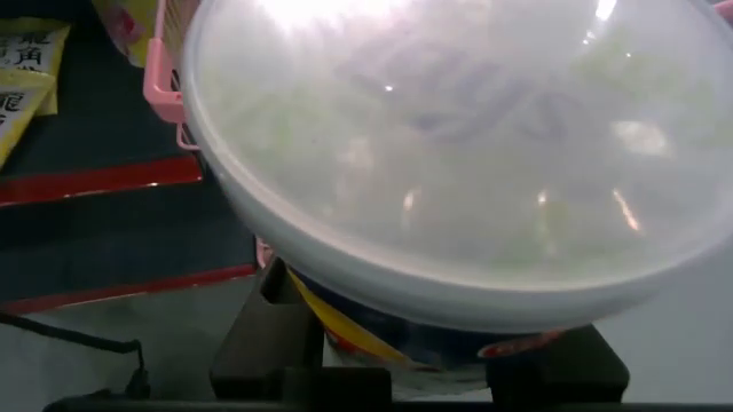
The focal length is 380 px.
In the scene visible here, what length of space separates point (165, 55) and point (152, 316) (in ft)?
2.58

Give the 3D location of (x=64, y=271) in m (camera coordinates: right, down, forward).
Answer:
(-0.678, 0.142, 0.854)

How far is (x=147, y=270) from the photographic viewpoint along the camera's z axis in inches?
34.15

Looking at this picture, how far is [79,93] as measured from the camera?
57.6 centimetres

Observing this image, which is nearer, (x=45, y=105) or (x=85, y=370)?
(x=45, y=105)

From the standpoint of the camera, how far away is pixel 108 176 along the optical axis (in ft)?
1.78

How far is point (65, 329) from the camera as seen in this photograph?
89.9 centimetres

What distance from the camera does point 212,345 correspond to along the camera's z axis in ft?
3.06

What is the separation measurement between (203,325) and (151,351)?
0.419 feet

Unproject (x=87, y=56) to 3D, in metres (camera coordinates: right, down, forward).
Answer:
(-0.443, -0.246, 0.603)

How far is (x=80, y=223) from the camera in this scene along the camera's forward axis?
0.89 meters

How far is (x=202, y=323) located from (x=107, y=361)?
0.22m

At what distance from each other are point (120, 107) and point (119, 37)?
0.344 ft

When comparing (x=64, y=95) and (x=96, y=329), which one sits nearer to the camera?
(x=64, y=95)

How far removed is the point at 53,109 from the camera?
1.831 feet

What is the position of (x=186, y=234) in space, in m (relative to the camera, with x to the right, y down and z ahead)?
(-0.423, 0.060, 0.899)

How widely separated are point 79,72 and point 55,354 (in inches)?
26.79

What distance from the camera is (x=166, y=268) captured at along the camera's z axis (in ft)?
2.86

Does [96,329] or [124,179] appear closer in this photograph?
[124,179]

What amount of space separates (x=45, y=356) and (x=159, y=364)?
25.5 centimetres

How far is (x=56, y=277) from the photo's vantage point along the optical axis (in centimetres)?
85.0
